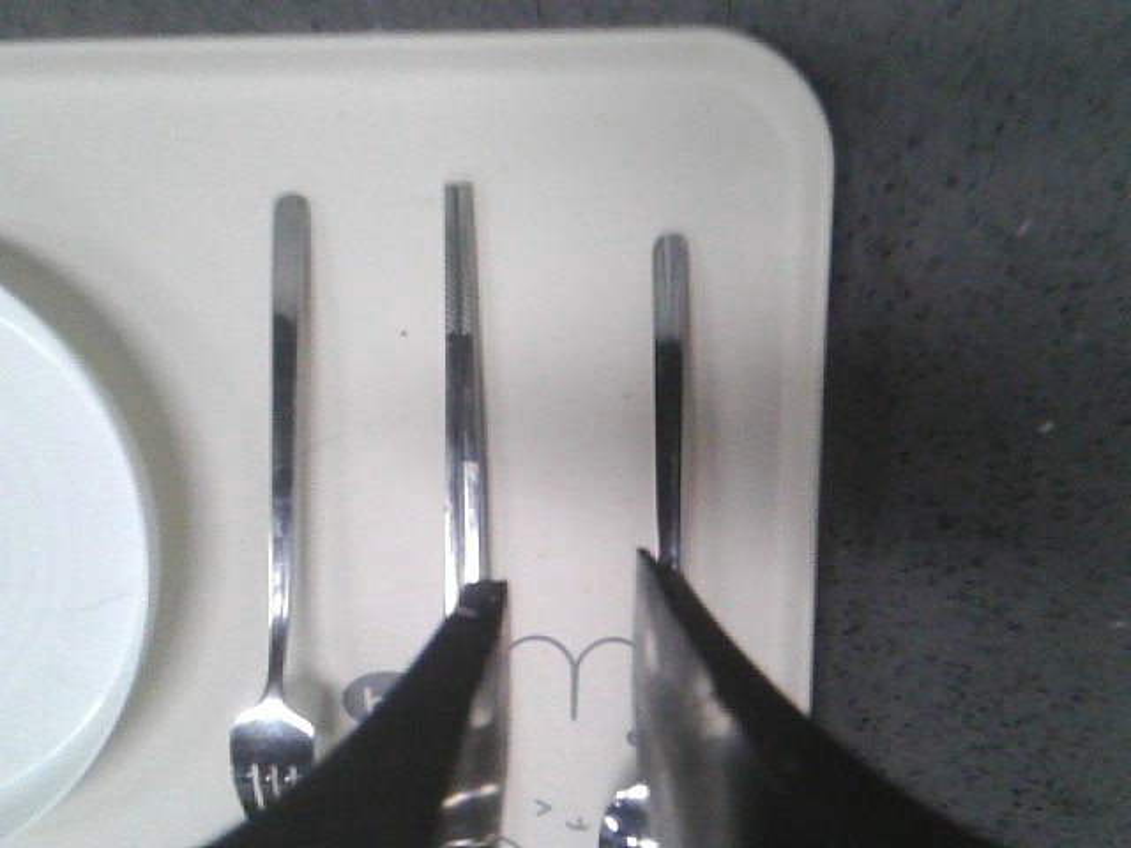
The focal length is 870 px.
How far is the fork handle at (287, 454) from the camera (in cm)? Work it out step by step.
True span ~ 13.0 cm
Endpoints: (284, 658), (292, 195)
Apparent span = sqrt((292 - 284)**2 + (658 - 195)**2) = 463 px
Distance = focal length * true span / apparent span = 870 * 13.0 / 463 = 24.4 cm
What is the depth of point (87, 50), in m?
0.242
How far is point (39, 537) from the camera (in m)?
0.251
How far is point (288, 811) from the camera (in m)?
0.066
